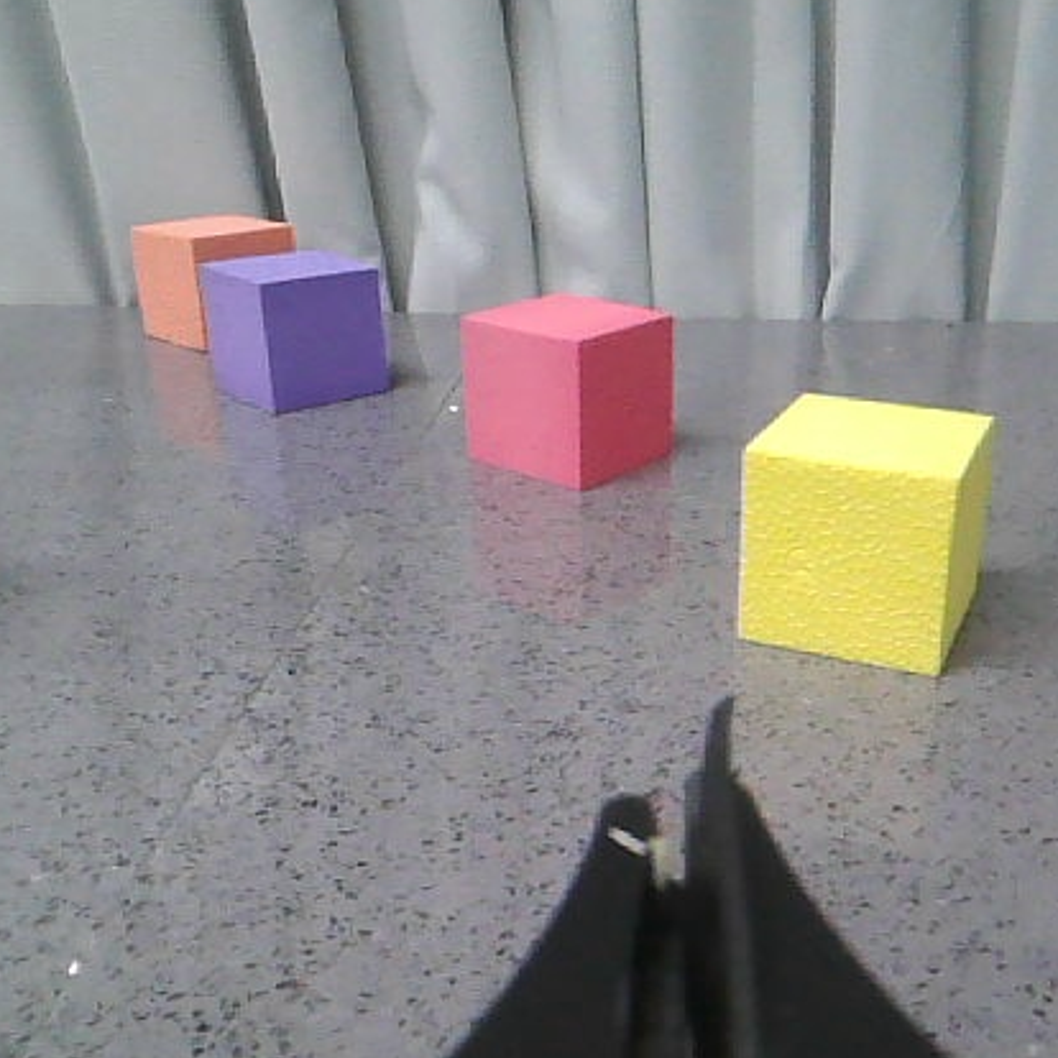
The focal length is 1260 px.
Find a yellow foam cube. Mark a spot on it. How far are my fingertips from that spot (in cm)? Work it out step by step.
Where the fingertips would meet: pixel (689, 888), depth ≈ 11.7 cm
Yellow foam cube: pixel (867, 530), depth ≈ 34.4 cm
Forward = object depth − fingertip depth = 34.4 − 11.7 = 22.7 cm
Right of the fingertips ≈ 5.5 cm
Down from the fingertips ≈ -3.5 cm
Distance = √(forward² + right² + down²) = √(22.7² + 5.5² + (-3.5)²) = 23.6 cm
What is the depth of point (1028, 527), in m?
0.458
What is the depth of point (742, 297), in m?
0.770
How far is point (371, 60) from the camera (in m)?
0.732
